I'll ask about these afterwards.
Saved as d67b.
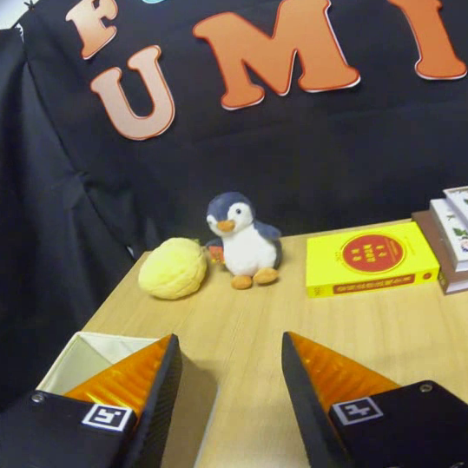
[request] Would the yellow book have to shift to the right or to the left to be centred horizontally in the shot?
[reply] left
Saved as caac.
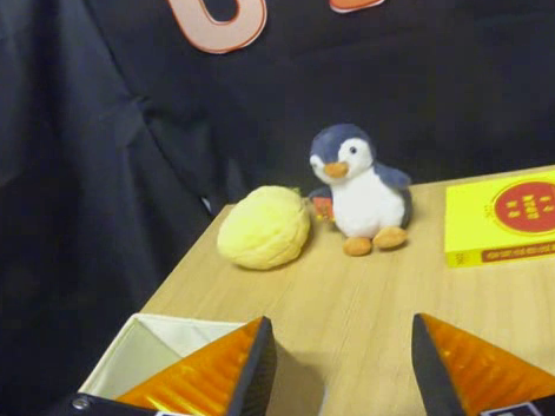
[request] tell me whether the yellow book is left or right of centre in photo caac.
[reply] right
